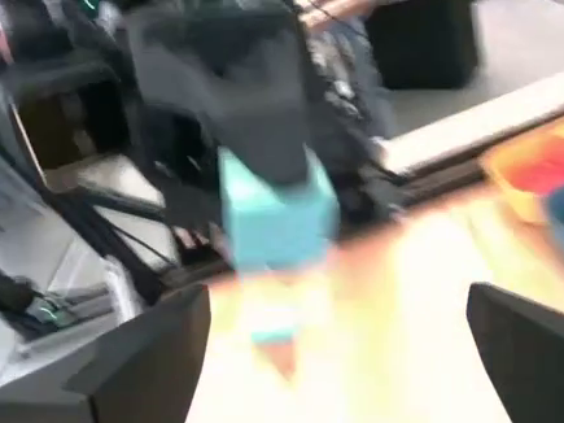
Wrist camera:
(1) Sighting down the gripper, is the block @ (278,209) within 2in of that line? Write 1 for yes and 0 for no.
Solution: 1
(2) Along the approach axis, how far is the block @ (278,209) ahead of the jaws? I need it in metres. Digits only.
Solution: 0.025
